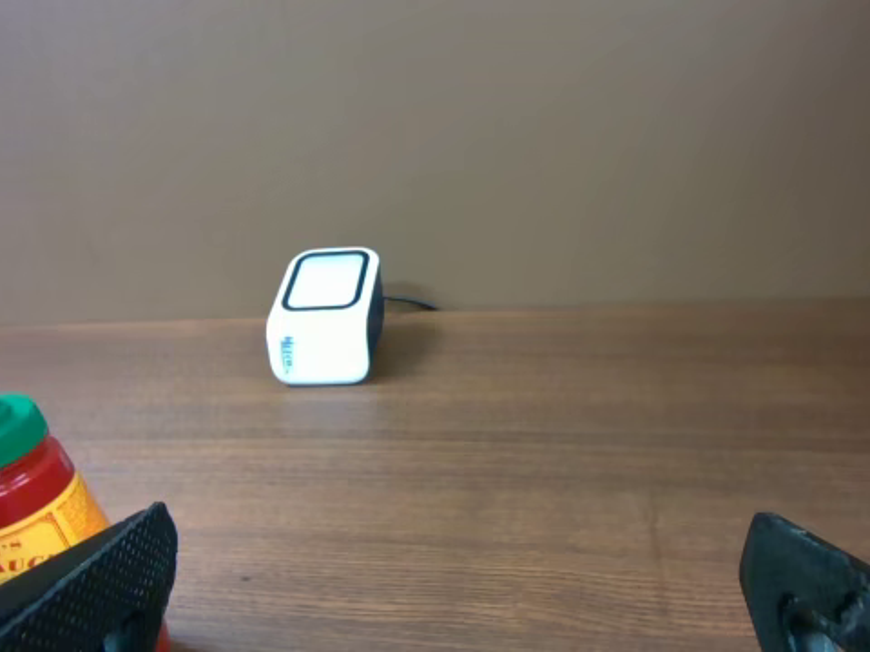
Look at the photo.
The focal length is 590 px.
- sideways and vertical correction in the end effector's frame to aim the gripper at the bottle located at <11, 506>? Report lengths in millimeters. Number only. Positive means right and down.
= (-157, 71)
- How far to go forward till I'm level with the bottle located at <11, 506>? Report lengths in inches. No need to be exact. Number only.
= 3
